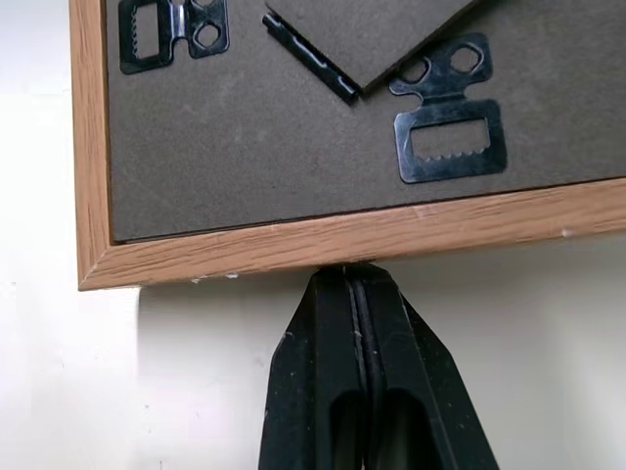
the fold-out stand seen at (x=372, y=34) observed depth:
8.7 centimetres
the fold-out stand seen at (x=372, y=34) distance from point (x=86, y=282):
9.0 centimetres
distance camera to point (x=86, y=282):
9.4 centimetres
